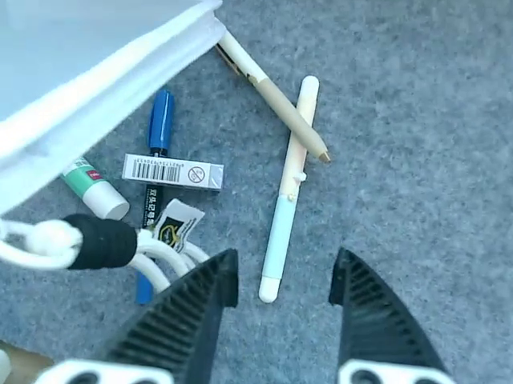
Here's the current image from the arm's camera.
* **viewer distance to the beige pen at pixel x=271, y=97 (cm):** 22
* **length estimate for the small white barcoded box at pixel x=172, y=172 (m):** 0.06
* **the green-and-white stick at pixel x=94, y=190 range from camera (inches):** 9
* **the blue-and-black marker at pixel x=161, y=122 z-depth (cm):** 24
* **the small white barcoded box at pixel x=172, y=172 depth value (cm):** 22
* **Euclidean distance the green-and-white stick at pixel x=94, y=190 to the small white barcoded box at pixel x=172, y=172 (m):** 0.06
